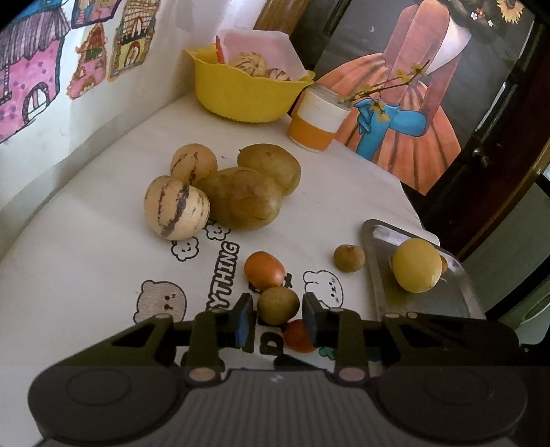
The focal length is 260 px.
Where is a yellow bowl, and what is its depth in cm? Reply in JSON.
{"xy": [247, 99], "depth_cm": 32.2}
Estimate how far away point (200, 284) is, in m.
0.166
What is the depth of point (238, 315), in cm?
11.0
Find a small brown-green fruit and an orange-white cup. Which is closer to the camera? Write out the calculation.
Small brown-green fruit: at (278, 305), depth ~ 15.3 cm
Orange-white cup: at (318, 118), depth ~ 36.9 cm
Compare the depths: 15.3 < 36.9
Closer to the camera: small brown-green fruit
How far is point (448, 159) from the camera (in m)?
0.740
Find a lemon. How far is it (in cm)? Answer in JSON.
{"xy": [416, 265], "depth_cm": 22.8}
